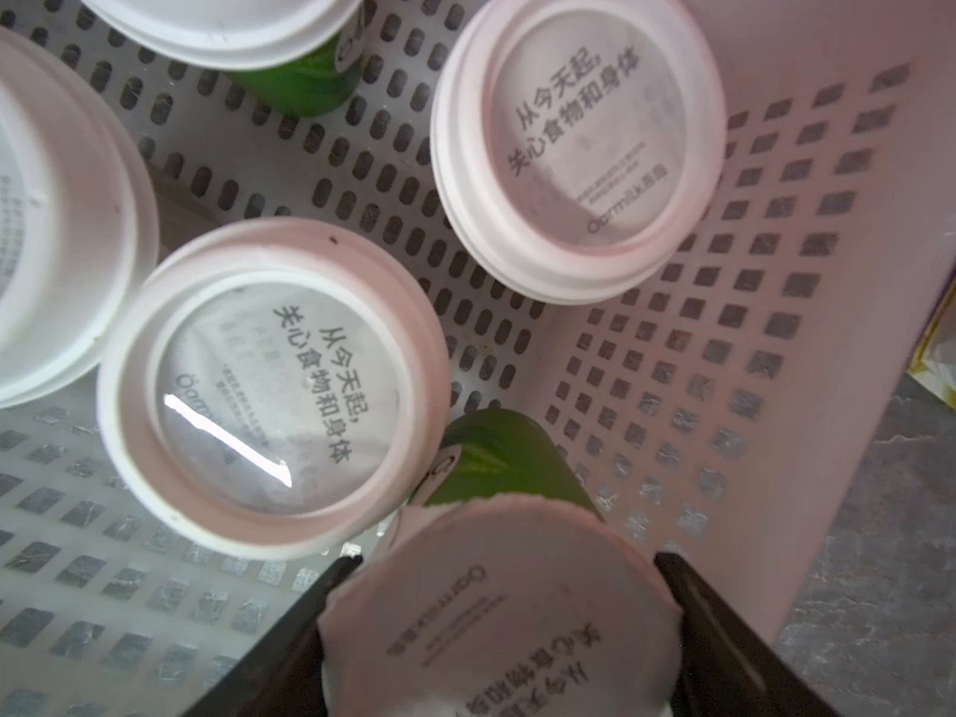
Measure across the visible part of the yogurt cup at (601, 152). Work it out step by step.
Physical size ≈ 6.8 cm
Edges: (432, 152), (722, 152)
Size in pixels = 722 - 432 = 290 px
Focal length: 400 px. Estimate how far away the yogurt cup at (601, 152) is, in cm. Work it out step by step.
Distance from the camera = focal length × physical size / size in pixels = 400 × 6.8 / 290 = 9.4 cm
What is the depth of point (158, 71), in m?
0.139
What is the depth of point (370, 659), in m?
0.065
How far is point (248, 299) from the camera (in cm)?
8.1
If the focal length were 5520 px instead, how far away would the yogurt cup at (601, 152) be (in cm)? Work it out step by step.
Distance from the camera = focal length × physical size / size in pixels = 5520 × 6.8 / 290 = 129.4 cm
